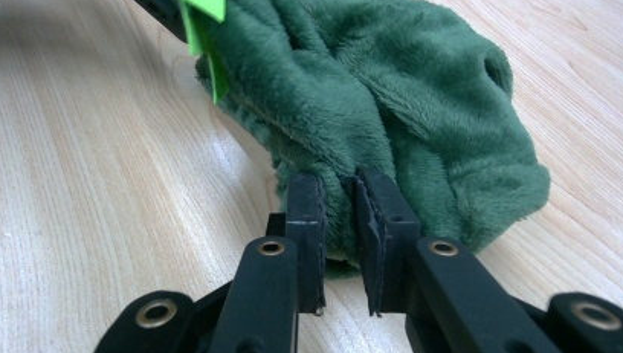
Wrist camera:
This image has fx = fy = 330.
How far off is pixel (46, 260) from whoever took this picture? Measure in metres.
0.130 m
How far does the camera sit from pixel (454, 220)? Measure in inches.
4.1 in
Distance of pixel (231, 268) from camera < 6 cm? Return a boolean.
false
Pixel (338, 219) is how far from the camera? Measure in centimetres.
9.4 cm
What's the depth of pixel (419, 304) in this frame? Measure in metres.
0.068 m
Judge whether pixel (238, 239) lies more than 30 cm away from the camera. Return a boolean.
false
